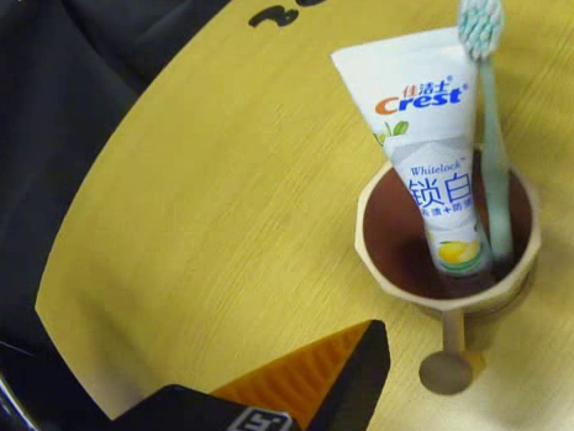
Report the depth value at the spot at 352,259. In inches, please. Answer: Approximately 11.0 inches.
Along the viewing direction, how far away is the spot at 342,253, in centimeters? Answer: It's 28.4 centimeters away.
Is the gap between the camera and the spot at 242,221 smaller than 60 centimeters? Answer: Yes
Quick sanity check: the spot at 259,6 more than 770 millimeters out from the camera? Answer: No
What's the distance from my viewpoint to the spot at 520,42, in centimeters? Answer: 25.5 centimeters, roughly.
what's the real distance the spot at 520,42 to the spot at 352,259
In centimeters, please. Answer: It's about 24.3 centimeters.
